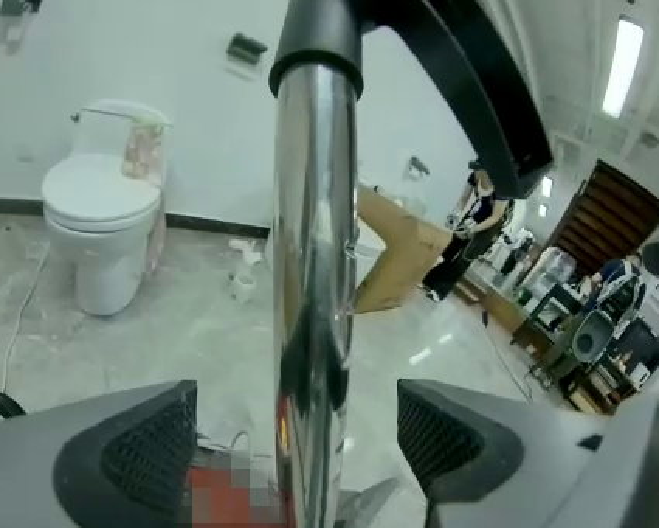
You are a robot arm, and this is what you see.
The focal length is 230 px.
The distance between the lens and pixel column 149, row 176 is 56.4 cm.
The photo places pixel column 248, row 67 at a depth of 92.6 cm.
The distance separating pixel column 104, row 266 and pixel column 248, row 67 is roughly 111.9 cm.
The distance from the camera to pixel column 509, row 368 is 170.6 cm.
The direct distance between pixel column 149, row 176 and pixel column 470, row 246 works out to 229.0 cm.
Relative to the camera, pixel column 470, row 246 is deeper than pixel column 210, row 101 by 104.0 cm.
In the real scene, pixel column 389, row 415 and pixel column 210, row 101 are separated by 163.5 cm, point to point.
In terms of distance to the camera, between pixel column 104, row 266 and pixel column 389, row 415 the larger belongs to pixel column 389, row 415.
